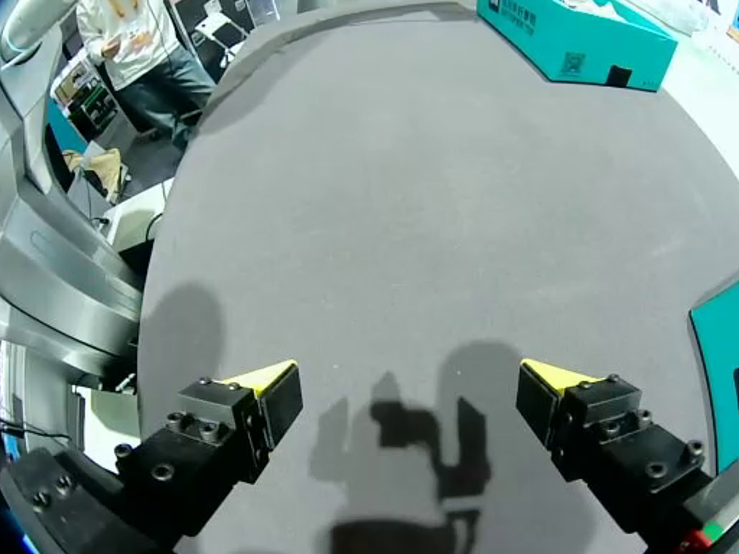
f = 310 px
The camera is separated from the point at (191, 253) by 33 cm.
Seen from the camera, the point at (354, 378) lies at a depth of 24 cm.
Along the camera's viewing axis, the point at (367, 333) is 25 cm out.
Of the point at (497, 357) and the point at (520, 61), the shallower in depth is the point at (497, 357).
